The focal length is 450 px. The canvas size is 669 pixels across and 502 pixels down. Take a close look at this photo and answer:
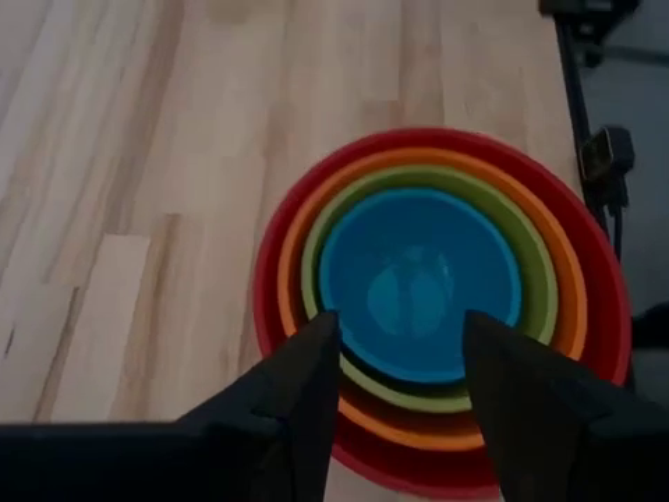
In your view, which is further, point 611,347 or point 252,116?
point 252,116

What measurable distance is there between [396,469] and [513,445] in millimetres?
215

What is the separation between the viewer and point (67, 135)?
0.457 m

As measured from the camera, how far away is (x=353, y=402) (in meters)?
0.284

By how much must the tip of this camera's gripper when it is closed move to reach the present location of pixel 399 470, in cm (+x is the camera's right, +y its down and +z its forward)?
(2.1, 11.3, 16.1)

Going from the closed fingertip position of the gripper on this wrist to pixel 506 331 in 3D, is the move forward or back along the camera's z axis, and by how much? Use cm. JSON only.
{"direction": "back", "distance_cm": 1.8}

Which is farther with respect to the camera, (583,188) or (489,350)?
(583,188)

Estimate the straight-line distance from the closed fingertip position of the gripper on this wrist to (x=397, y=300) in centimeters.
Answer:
25.1

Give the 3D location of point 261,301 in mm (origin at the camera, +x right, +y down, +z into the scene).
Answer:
(-47, 33, 300)

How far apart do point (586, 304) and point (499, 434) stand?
0.269m

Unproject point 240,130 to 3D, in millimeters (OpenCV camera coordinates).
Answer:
(-94, -122, 469)

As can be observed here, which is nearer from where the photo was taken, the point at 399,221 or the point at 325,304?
the point at 325,304

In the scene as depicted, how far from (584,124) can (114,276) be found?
51.1 cm

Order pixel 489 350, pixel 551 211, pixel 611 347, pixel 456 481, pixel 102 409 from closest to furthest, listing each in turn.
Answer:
pixel 489 350 < pixel 456 481 < pixel 611 347 < pixel 551 211 < pixel 102 409

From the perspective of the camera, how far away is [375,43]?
0.522 metres

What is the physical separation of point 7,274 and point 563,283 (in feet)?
1.492

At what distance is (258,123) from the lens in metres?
0.473

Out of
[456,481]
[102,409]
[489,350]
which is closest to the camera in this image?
[489,350]

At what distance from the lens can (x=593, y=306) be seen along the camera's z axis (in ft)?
1.025

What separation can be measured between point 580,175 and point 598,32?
0.454 m

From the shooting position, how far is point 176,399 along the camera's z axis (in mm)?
371

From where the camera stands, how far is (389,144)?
1.135 feet

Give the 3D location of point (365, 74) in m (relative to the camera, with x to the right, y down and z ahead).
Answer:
(0.036, -0.197, 0.504)

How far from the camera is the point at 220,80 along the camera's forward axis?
0.491m

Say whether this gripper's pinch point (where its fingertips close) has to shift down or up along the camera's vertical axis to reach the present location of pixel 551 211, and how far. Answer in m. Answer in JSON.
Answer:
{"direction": "up", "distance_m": 0.051}

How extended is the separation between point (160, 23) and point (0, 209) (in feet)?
0.845

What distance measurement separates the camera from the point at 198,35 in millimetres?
512
